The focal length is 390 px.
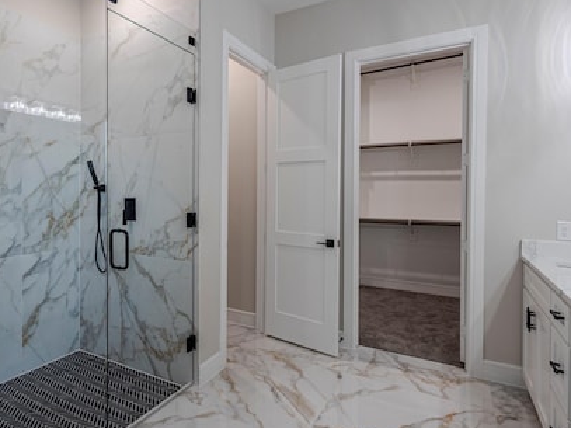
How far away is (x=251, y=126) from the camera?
3.47 metres

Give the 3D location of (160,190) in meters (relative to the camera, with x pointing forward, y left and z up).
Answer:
(2.52, 0.86, 0.16)

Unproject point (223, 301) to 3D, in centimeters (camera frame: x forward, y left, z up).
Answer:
(271, 45, -61)

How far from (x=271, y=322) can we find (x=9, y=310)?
6.45ft

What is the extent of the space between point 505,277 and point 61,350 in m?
3.19

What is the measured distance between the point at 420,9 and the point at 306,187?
1.50 m

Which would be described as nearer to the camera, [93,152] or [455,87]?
[93,152]

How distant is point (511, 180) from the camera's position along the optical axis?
8.70 ft

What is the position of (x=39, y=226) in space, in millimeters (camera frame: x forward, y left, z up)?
(2652, 1818, -93)

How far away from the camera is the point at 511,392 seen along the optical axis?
104 inches

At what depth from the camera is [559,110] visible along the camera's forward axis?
2.53 m

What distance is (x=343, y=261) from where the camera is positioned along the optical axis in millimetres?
3111

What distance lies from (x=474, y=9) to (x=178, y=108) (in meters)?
2.09

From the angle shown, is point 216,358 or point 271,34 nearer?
point 216,358

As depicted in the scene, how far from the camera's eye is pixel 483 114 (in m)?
2.67

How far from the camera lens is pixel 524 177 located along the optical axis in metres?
2.62

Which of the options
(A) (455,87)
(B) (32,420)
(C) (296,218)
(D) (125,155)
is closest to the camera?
(B) (32,420)

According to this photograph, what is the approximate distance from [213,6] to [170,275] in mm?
1846

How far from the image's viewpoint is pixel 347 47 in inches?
119

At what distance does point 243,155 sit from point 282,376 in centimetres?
187

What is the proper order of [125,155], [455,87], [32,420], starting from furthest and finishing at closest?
[455,87]
[125,155]
[32,420]

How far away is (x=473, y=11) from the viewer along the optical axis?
2.69m
